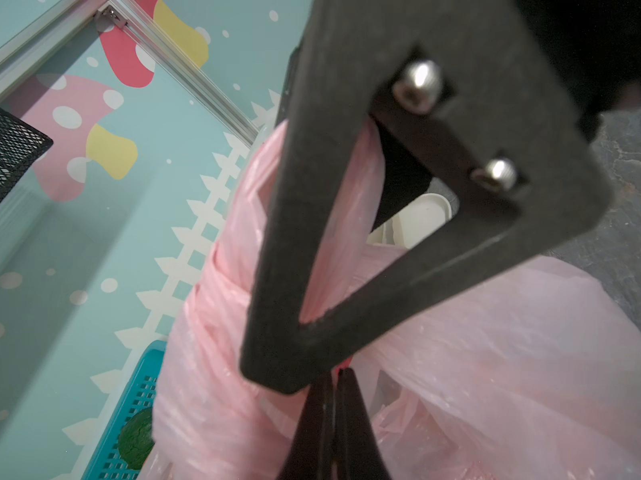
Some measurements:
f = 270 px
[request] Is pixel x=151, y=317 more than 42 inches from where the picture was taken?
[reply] nope
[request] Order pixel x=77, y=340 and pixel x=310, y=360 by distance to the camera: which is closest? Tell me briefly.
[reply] Going with pixel x=310, y=360.
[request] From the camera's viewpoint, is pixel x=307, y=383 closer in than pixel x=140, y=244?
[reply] yep
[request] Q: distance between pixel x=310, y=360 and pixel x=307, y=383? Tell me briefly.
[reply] It's about 0.3 inches.
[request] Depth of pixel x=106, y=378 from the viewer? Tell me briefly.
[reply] Roughly 17.0 inches.
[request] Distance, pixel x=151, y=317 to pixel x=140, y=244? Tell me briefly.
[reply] I get 4.7 inches.
